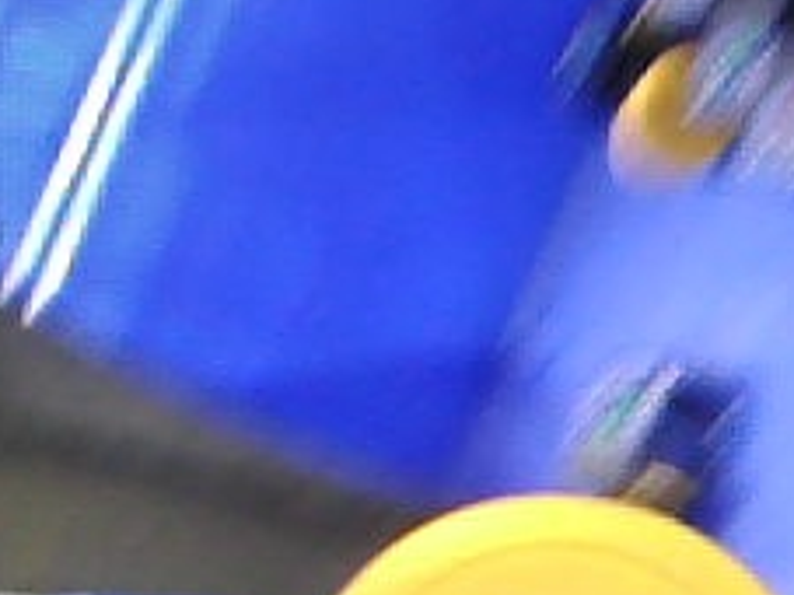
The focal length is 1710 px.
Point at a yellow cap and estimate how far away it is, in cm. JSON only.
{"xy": [655, 145], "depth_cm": 55.7}
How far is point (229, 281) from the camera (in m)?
0.565
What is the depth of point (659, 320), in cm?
55.2
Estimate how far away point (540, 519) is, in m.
0.121
